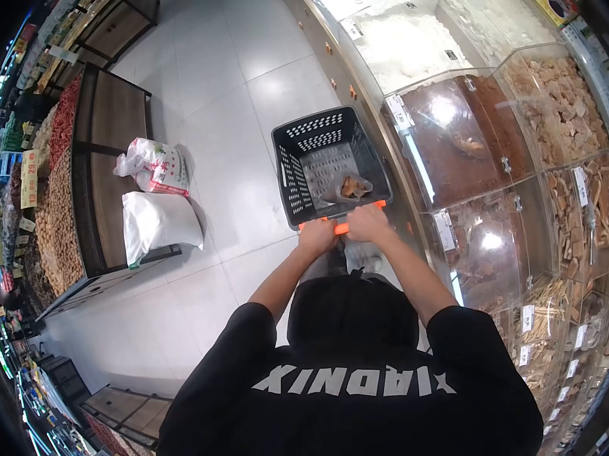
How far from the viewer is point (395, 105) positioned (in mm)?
530

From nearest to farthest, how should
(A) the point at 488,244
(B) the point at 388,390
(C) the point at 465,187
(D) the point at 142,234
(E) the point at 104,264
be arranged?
(B) the point at 388,390
(C) the point at 465,187
(A) the point at 488,244
(E) the point at 104,264
(D) the point at 142,234

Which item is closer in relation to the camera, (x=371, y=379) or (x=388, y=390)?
(x=388, y=390)

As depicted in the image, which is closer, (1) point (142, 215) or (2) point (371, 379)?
(2) point (371, 379)

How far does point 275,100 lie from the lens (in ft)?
4.852

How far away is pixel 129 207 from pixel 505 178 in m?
1.756

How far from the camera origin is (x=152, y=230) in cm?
116.1

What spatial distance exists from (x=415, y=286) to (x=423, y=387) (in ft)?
0.695

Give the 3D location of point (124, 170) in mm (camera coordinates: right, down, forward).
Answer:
(-1162, -371, 1145)

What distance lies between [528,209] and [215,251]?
1747 mm

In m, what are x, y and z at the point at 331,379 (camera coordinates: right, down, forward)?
(0.030, 0.183, 0.240)

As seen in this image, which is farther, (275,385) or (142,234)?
(142,234)

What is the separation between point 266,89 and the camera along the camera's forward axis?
1.484 m

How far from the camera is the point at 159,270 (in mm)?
1622

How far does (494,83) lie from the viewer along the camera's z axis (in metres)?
0.434

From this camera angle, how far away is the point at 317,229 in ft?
1.883

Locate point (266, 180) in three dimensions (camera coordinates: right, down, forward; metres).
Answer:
(-0.243, -0.308, 1.481)

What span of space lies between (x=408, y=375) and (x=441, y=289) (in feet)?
0.601

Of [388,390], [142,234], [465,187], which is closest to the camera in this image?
[388,390]

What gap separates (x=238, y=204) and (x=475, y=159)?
1383 millimetres

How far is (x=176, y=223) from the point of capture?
4.312 feet

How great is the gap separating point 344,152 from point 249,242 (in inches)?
31.98

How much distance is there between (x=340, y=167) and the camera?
1.302 meters
